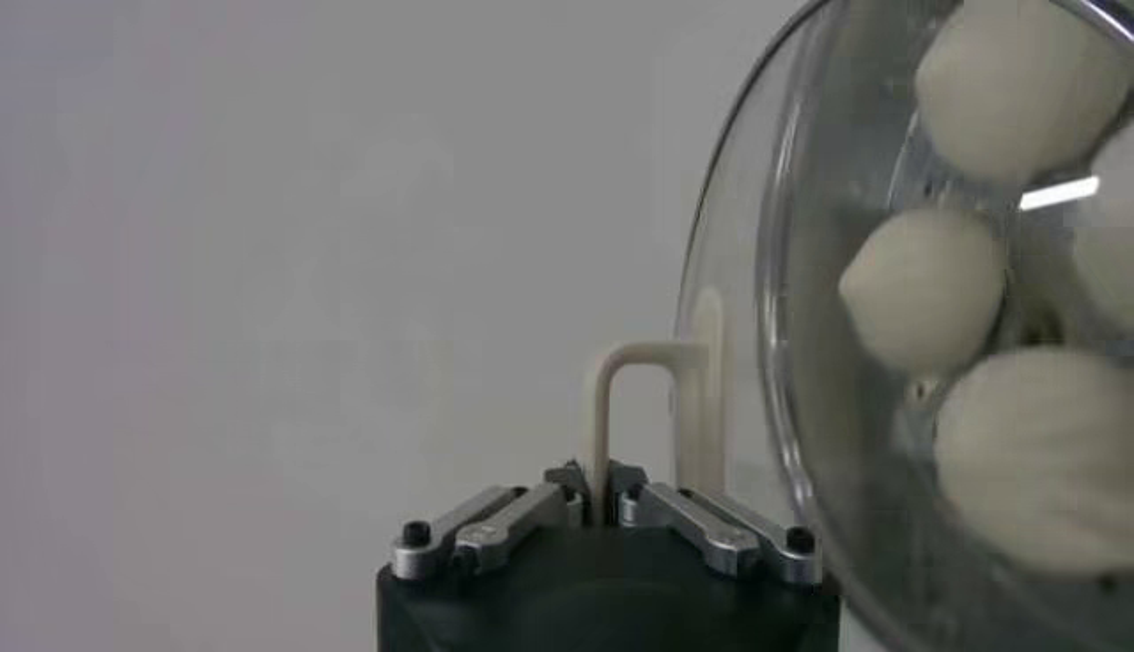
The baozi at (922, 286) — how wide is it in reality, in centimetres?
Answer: Probably around 6.0 centimetres.
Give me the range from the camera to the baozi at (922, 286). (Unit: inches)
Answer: 9.6 inches from the camera.
